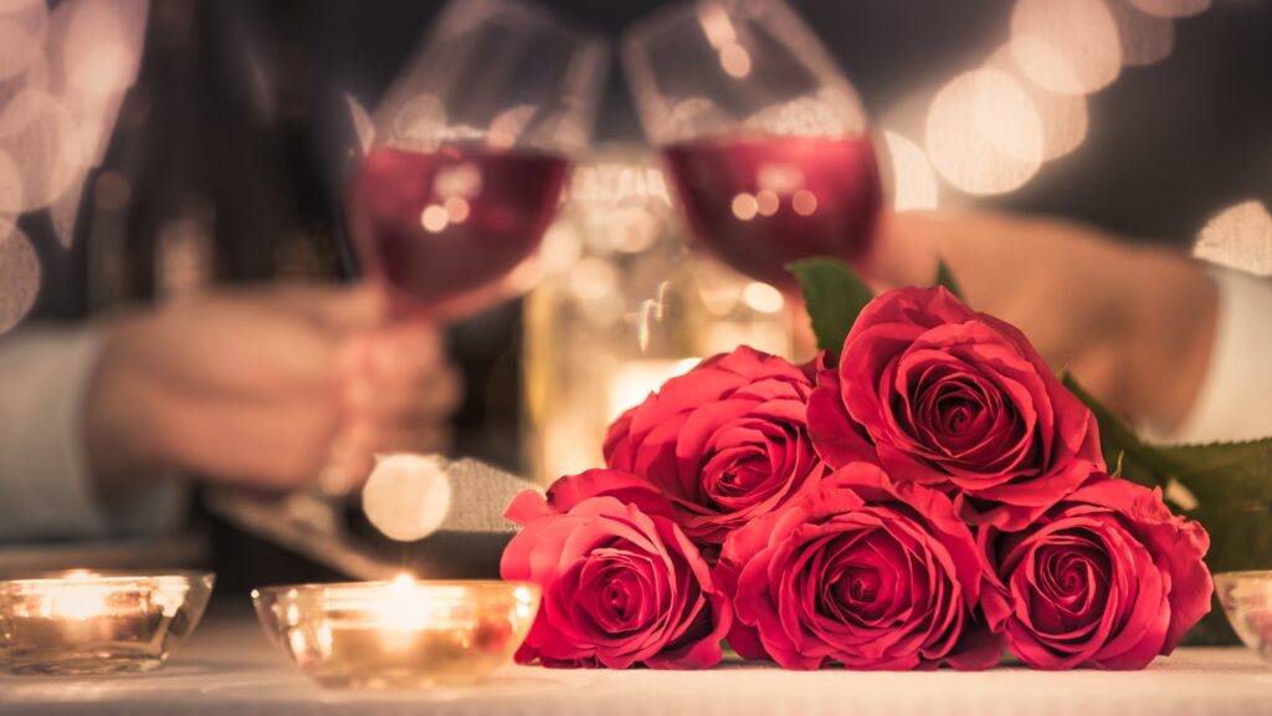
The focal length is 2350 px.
As seen in the photo, which lies farther from the camera: the rose bouquet or the glass candle holder at 625,308?
Answer: the glass candle holder
camera to point 1051,528 distance pls
Roughly is fine.
Answer: 587 mm
In this image, is the glass bowl at 400,629 over 300 mm away from the camera?
Answer: yes
The red rose at 954,408 is how far from the camera? Roughly is fine.
Answer: 589 mm
Can you tell how far point 1230,555 is from the camera? Roughly is fine.
Answer: 651 mm
Please identify which of point 979,241 and point 1073,422 is nearest the camera.
Answer: point 1073,422
Distance, the glass candle holder at 625,308 to the glass bowl at 400,629? Roughly is fine.
Answer: 547 mm
